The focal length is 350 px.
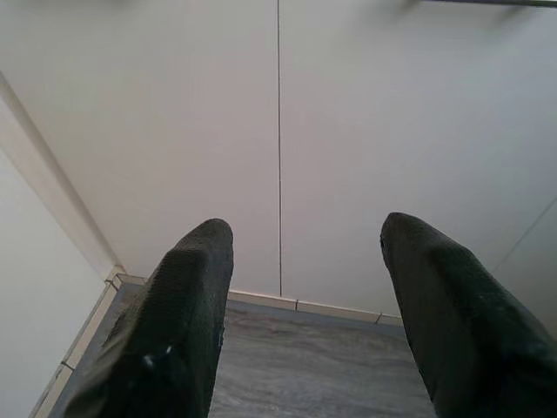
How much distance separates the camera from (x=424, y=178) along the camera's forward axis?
49.9cm

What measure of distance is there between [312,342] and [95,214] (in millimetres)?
575

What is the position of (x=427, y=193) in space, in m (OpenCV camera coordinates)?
(0.221, -0.014, 0.519)

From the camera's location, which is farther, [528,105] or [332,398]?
[332,398]

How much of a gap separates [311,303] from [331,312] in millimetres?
57

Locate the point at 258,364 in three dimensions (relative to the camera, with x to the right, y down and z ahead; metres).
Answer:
(-0.044, 0.374, 0.818)

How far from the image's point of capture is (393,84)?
406 millimetres

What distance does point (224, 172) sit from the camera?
0.569m

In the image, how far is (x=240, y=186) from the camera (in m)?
0.588

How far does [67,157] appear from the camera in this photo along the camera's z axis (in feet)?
2.001

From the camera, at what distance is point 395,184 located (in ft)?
1.700

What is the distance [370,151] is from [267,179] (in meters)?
0.167

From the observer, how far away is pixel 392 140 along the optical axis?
0.463m

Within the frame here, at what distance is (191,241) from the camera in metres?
0.079

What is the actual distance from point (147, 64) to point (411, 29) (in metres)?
0.310

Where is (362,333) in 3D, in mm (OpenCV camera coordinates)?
(209, 319, 867)

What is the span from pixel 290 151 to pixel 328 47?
0.162 meters

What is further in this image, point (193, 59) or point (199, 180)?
point (199, 180)

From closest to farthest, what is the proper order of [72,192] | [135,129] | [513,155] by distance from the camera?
[513,155] → [135,129] → [72,192]

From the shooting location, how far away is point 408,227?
89mm

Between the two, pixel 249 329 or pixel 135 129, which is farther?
pixel 249 329

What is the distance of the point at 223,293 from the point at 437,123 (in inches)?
16.55

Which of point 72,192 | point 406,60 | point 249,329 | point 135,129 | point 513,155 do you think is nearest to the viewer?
point 406,60
